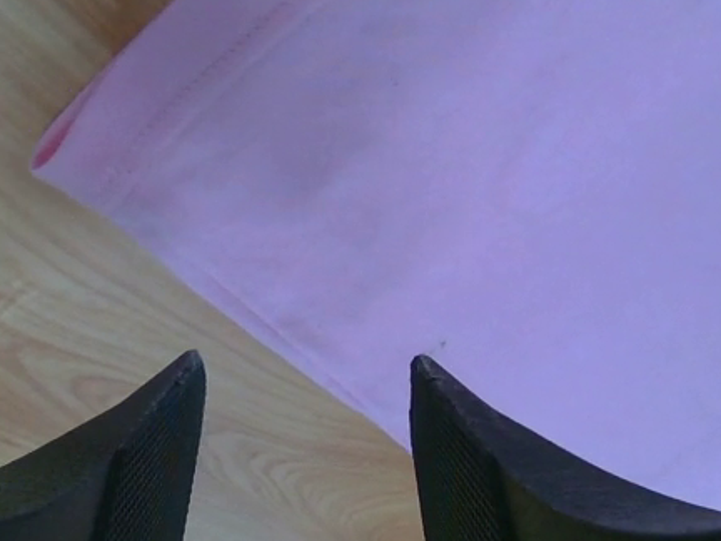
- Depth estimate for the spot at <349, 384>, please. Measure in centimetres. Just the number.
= 23
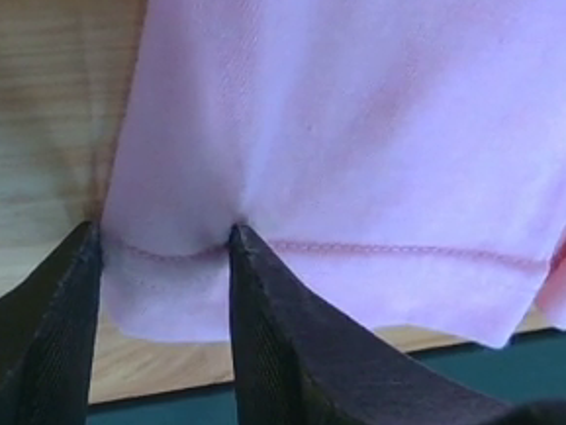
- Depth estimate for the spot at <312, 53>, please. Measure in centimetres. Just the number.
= 13
